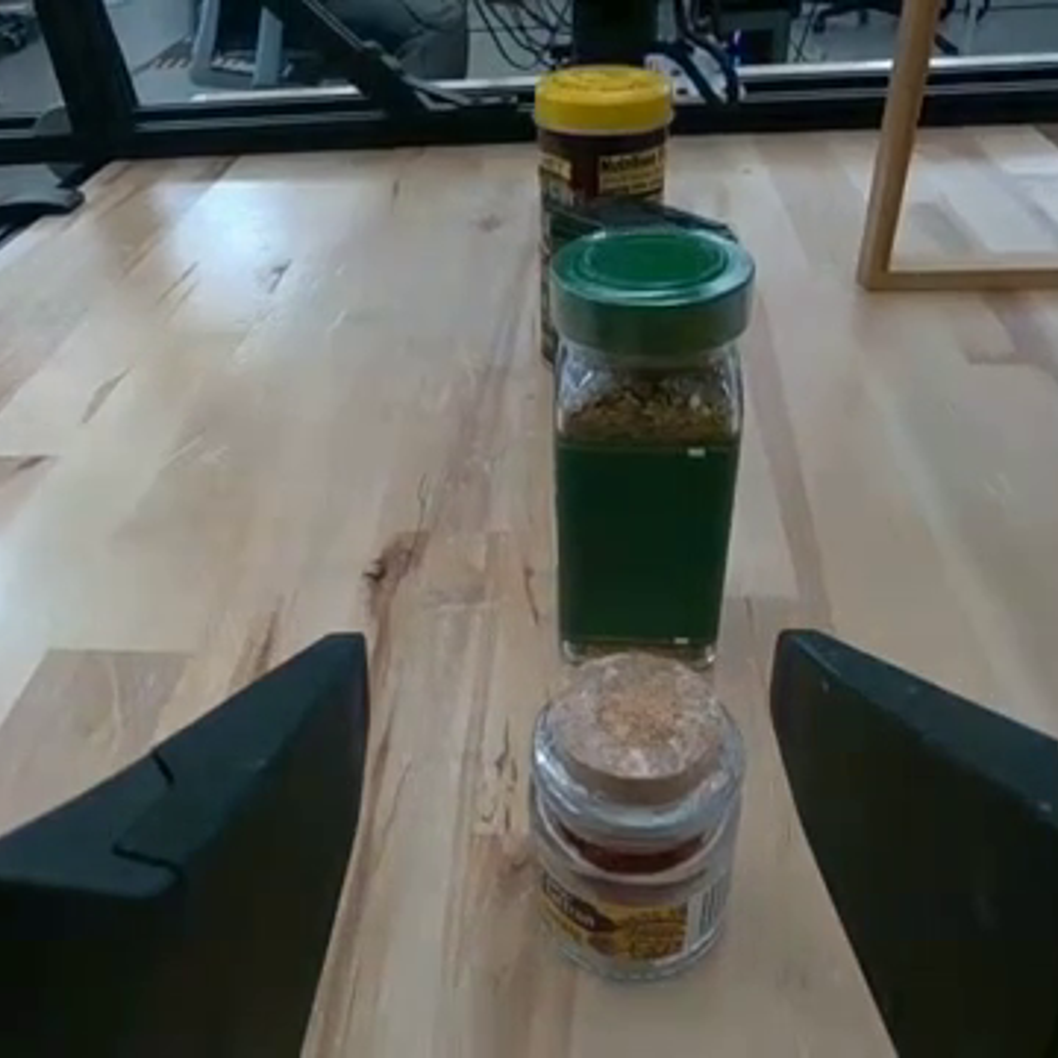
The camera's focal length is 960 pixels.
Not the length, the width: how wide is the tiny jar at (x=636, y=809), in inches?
1.5 in
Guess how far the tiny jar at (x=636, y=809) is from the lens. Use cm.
16.8 cm
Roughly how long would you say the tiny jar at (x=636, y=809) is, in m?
0.066 m
